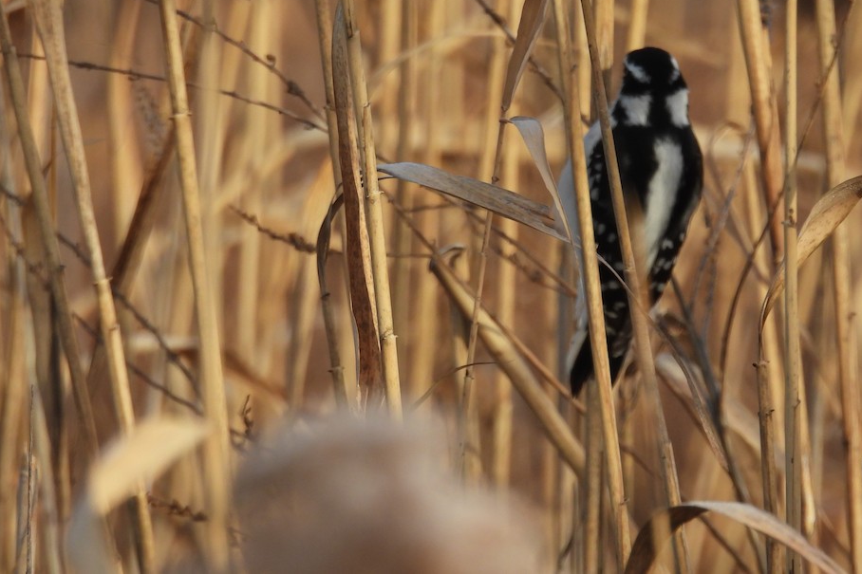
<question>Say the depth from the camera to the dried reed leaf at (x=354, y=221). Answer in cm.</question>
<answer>approx. 77.1 cm</answer>
